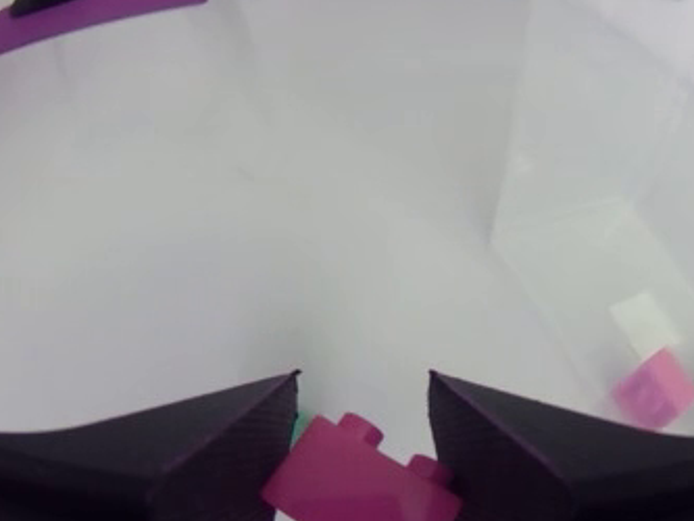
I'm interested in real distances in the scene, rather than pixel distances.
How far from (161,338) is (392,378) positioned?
0.111 meters

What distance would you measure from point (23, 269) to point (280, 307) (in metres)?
0.158

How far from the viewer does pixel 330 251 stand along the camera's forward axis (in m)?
0.255

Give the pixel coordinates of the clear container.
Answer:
(597,159)

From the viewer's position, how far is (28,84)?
0.374 m

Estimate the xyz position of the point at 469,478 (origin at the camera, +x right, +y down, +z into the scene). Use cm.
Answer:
(2.0, 3.6, 7.1)

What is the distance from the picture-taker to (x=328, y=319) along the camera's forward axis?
0.226 metres

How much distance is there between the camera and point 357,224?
0.882 feet

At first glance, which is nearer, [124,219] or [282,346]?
[282,346]

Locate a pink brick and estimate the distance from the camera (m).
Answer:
(657, 388), 0.172 m

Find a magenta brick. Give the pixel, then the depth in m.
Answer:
(361,505), 0.075 m

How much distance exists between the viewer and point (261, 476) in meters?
0.076

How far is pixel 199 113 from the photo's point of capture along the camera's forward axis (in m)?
0.336

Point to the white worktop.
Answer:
(138,224)

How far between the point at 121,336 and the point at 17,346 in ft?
0.207

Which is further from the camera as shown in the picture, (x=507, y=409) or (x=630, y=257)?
(x=630, y=257)

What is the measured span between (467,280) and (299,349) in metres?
0.097

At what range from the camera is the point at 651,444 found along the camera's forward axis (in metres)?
0.047

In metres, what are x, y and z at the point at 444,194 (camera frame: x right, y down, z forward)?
(0.061, -0.041, 0.290)

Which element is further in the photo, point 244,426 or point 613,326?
point 613,326

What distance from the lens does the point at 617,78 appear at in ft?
0.702

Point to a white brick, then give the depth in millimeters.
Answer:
[645,319], 235 millimeters
